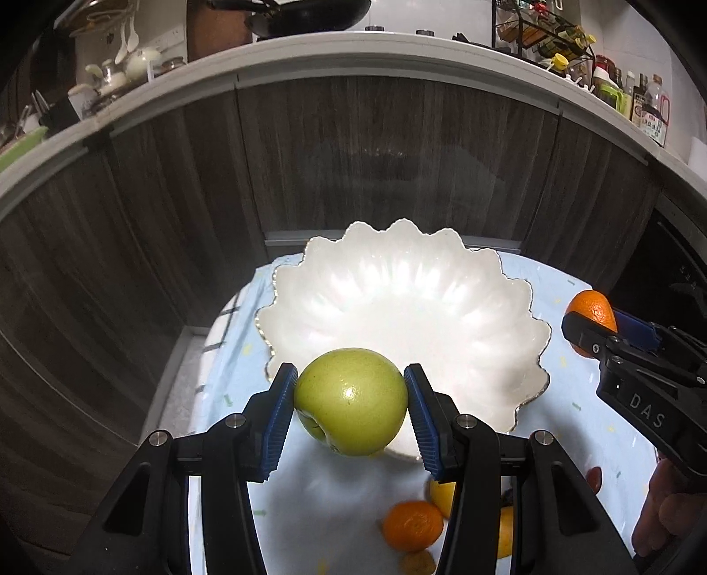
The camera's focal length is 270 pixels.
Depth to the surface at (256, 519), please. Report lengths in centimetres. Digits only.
16.2
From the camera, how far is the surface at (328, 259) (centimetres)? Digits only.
31.9
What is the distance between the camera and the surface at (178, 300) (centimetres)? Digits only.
72.0
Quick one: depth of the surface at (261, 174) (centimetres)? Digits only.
45.2
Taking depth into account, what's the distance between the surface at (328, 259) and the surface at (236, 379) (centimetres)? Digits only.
17.1
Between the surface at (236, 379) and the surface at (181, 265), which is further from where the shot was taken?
surface at (181, 265)
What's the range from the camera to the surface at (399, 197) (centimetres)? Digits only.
48.2
